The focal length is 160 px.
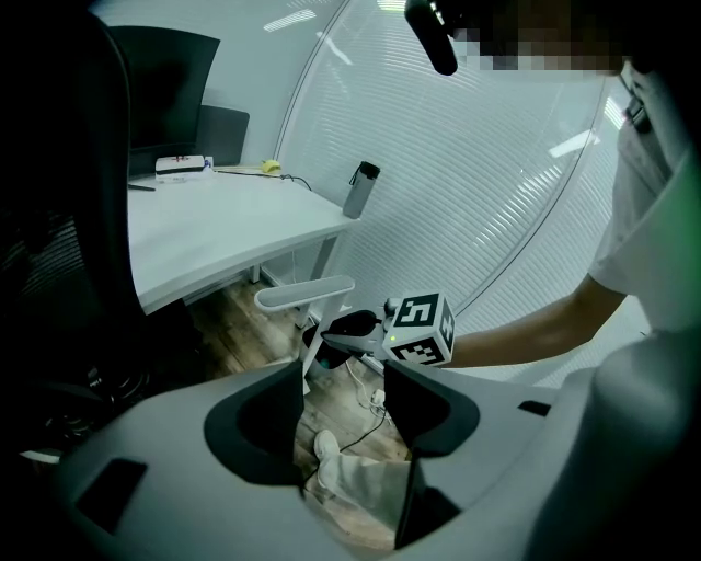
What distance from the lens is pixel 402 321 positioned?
189 mm

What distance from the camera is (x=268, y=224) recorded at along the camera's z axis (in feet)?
1.146

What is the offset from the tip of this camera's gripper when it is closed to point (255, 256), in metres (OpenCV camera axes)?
(-0.184, -0.100, 0.181)

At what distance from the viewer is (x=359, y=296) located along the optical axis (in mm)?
859

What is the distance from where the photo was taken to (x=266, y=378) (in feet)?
0.255

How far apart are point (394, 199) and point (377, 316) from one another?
1.703 ft

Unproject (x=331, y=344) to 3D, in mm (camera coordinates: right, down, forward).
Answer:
(-27, 103, 258)

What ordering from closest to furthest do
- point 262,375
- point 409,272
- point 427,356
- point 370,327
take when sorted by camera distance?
1. point 262,375
2. point 427,356
3. point 370,327
4. point 409,272

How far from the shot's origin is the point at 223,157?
48.6 cm

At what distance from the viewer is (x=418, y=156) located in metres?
0.483

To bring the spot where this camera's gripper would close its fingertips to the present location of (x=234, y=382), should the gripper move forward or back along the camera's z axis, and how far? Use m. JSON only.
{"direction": "back", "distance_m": 0.043}

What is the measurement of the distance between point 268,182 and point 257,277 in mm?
728

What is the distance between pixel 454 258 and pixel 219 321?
122.3 cm

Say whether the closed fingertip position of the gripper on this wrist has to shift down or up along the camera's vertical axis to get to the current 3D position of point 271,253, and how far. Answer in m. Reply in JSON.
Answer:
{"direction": "up", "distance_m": 0.114}

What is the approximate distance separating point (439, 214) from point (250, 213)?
0.608 m

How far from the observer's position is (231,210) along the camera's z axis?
1.080 feet

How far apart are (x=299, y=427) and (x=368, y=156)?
124.9cm

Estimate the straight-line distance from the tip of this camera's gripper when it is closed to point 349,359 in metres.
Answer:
1.004

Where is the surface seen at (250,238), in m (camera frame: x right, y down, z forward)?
(-0.188, -0.083, 0.287)

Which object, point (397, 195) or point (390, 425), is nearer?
point (397, 195)

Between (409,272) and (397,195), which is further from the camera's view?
(409,272)

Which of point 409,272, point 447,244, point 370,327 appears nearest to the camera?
point 370,327

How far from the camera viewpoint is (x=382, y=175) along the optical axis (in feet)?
1.884

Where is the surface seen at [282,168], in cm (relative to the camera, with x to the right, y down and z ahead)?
(-35.9, -61.7, 76.4)

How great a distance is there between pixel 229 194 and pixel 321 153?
1.544 feet

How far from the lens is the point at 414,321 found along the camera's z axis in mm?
177
